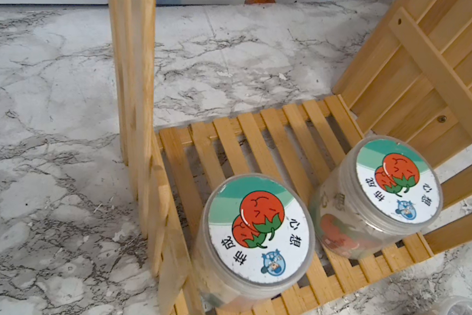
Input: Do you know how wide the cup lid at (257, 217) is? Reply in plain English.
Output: Best guess: 7.7 cm.
